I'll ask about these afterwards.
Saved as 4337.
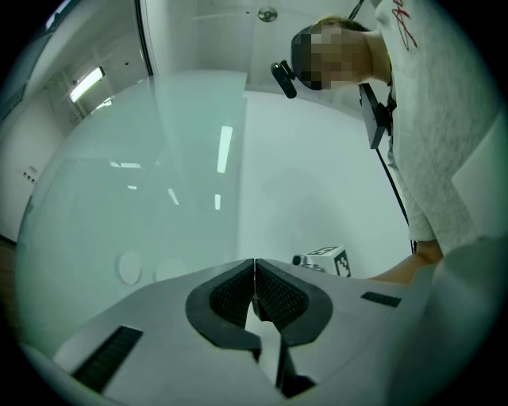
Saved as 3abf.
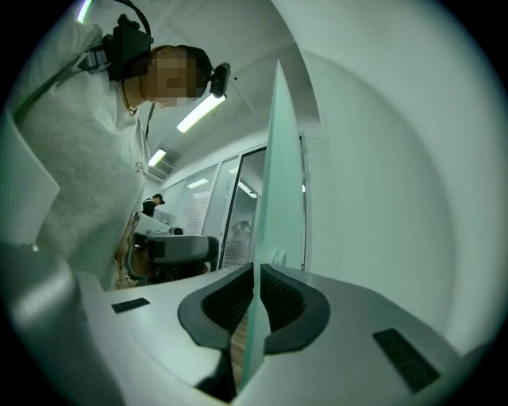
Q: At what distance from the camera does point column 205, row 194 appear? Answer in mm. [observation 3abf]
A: 1739 millimeters
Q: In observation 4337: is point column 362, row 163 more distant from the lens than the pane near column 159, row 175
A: yes
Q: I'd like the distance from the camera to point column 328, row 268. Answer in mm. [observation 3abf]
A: 647 millimeters
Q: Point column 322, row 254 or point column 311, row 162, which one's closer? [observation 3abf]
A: point column 322, row 254
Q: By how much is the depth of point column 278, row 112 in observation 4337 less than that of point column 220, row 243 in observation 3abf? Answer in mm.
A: 600 millimeters
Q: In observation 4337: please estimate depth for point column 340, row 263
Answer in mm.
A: 156 millimeters
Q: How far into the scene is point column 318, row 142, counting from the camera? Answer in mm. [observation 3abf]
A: 1014 millimeters
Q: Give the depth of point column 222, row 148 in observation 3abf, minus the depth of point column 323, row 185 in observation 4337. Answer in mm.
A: 1545 millimeters
